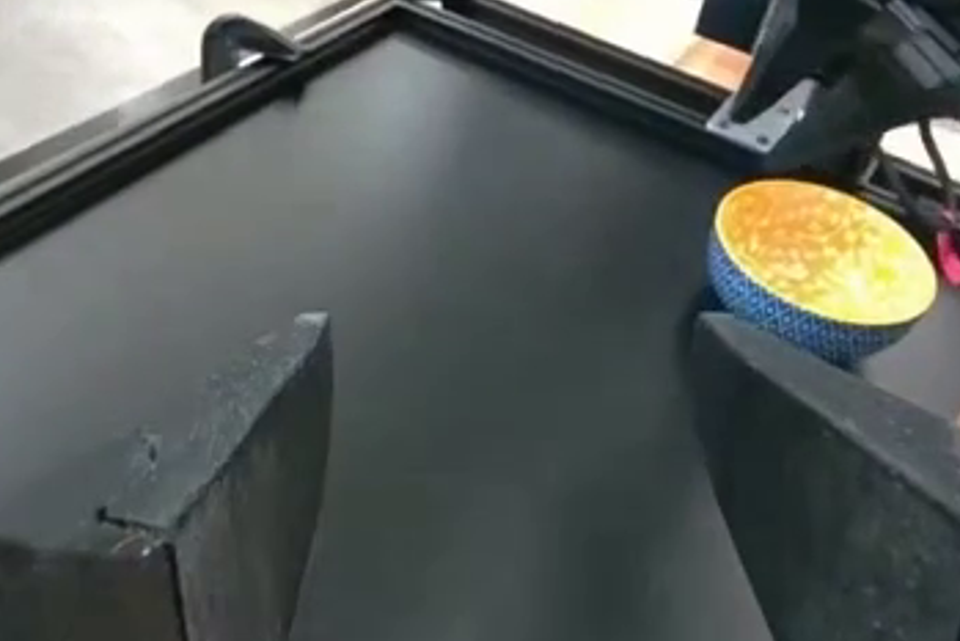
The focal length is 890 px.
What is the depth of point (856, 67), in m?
0.378
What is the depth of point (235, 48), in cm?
67.9
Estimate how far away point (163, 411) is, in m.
0.432
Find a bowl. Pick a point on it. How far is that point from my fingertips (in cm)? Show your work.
Where the fingertips would meet: pixel (516, 351), depth ≈ 11.0 cm
Bowl: pixel (821, 270), depth ≈ 53.8 cm
Forward = object depth - fingertip depth = 53.8 - 11.0 = 42.8 cm
Right of the fingertips ≈ 22.5 cm
Down from the fingertips ≈ 2.7 cm
Total distance = sqrt(forward^2 + right^2 + down^2) = sqrt(42.8^2 + 22.5^2 + 2.7^2) = 48.4 cm
